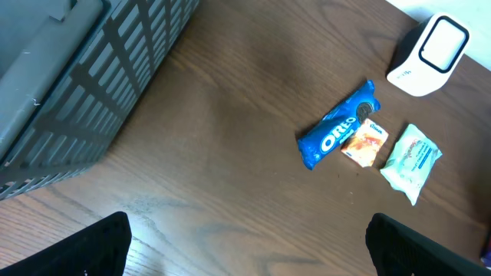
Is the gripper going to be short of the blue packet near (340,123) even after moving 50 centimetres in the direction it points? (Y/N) N
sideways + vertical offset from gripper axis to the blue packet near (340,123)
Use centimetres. right: 15.4 centimetres, then down: 8.7 centimetres
